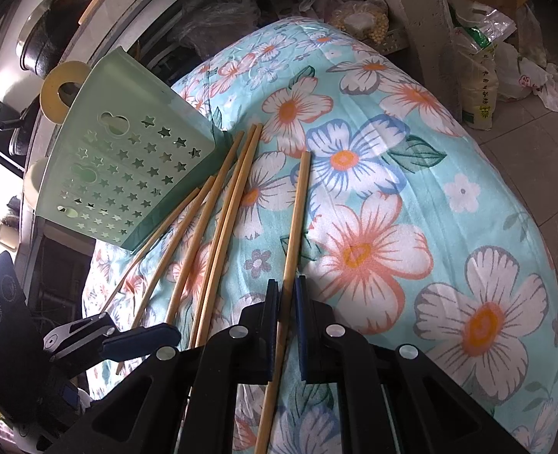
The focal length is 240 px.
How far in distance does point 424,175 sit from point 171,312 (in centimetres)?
18.8

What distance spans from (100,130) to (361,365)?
0.680 ft

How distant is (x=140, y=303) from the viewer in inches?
7.20

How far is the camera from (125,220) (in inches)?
8.35

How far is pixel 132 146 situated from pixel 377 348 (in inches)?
7.97

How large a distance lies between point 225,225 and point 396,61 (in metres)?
0.620

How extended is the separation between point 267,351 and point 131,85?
0.174 metres

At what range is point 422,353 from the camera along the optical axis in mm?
62

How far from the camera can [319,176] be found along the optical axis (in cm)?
13.1

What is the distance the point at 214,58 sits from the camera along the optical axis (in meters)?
0.313

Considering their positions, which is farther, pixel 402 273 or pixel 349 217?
pixel 349 217

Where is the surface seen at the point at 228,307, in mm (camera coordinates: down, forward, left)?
(49, 137, 31)

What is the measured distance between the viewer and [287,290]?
118 millimetres

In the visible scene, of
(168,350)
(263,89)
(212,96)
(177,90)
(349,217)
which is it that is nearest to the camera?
(168,350)

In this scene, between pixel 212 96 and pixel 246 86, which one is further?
pixel 212 96

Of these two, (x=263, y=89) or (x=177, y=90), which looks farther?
(x=177, y=90)

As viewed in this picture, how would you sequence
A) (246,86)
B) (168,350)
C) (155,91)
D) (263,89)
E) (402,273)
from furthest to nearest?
(246,86)
(263,89)
(155,91)
(402,273)
(168,350)

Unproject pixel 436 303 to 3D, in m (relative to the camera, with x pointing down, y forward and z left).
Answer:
(0.032, 0.078, -0.065)

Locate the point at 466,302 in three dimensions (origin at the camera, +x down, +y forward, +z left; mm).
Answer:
(31, 70, -76)

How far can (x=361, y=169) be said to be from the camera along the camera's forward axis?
0.383ft

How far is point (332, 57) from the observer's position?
170 millimetres

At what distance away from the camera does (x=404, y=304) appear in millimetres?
87

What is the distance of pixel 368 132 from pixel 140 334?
0.177 metres
